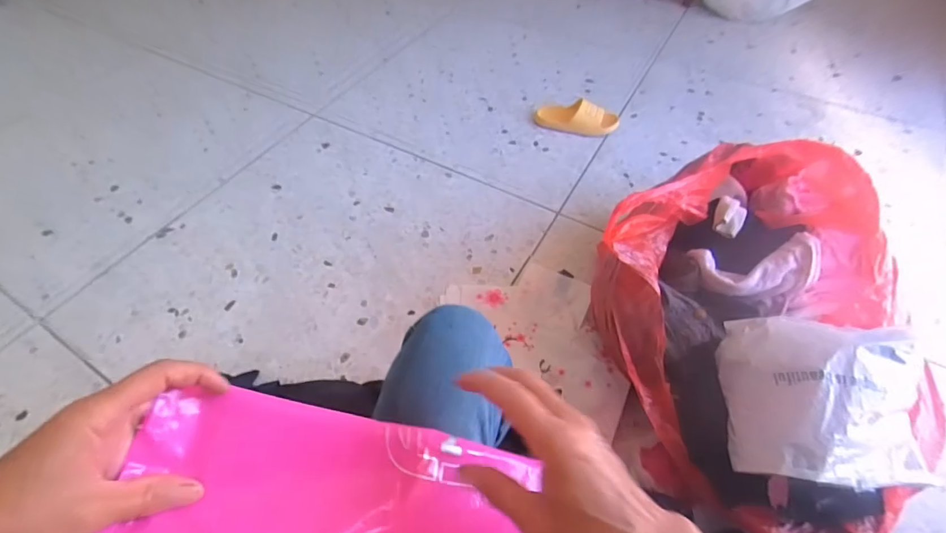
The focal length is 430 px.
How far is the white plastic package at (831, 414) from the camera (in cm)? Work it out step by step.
Edges: (716, 366), (924, 366)
Real size across the line of sight ≈ 28.6 cm
Size in the image = 924 - 716 = 208 px
Distance from the camera = focal length × real size / size in the image = 430 × 28.6 / 208 = 59.1 cm
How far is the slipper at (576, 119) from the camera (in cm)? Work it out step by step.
Edges: (536, 109), (618, 126)
Real size across the line of sight ≈ 26.7 cm
Size in the image = √((618 - 536)² + (126 - 109)²) = 84 px
Distance from the camera = focal length × real size / size in the image = 430 × 26.7 / 84 = 136.7 cm
